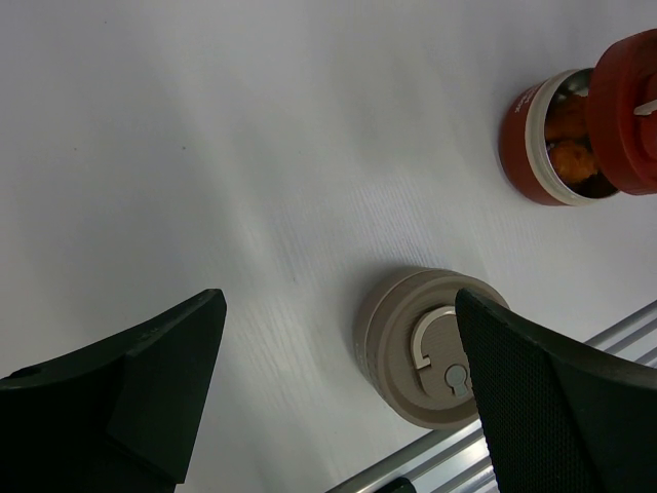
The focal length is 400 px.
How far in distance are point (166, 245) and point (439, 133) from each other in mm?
243

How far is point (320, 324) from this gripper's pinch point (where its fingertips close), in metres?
0.183

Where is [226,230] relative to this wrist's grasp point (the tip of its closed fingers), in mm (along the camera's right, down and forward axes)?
(-82, -32, 153)

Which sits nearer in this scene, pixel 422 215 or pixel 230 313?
pixel 230 313

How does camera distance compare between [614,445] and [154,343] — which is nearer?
[614,445]

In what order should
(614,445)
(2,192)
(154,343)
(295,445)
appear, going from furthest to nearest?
1. (295,445)
2. (2,192)
3. (154,343)
4. (614,445)

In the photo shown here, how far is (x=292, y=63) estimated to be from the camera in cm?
31.1

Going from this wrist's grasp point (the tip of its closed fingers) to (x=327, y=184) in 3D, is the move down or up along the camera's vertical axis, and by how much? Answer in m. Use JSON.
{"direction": "up", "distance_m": 0.070}

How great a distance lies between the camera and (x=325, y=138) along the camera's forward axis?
1.053ft

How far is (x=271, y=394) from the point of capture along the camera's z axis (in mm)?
318

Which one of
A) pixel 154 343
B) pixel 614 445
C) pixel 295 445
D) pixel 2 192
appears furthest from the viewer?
pixel 295 445

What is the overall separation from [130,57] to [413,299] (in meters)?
0.262

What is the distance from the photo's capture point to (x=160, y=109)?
0.939 ft

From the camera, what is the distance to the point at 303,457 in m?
0.327

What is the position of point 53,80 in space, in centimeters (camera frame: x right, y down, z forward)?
(-18.9, -11.2, 26.7)

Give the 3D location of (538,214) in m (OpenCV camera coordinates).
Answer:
(0.196, -0.032, 0.382)

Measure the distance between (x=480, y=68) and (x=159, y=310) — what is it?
1.112 ft

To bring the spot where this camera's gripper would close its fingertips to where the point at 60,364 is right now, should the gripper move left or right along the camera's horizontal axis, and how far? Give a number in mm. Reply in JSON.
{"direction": "left", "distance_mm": 57}

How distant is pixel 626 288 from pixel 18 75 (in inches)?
22.20

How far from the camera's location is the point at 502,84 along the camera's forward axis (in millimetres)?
365

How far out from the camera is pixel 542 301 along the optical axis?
38.9 centimetres

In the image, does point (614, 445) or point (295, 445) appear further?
point (295, 445)

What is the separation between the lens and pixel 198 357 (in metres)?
0.124

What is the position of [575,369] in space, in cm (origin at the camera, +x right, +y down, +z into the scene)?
(4.5, 2.3, 7.4)

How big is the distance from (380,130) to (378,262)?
110 millimetres

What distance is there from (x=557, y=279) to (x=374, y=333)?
0.732ft

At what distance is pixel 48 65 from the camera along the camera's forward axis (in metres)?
0.266
